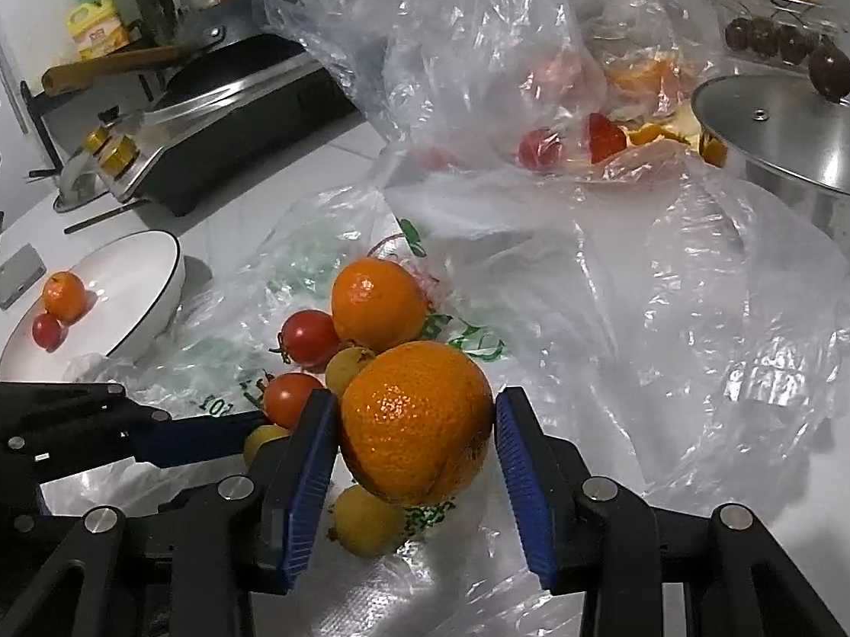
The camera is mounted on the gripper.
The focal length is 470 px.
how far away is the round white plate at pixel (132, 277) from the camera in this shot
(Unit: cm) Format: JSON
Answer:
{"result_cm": 32.7}
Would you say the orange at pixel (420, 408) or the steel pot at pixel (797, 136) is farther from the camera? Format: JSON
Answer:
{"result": "steel pot"}
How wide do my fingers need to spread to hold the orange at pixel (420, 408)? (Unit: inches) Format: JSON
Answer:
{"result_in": 1.5}
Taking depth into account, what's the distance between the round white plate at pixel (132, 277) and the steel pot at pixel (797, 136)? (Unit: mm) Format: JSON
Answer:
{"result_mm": 449}
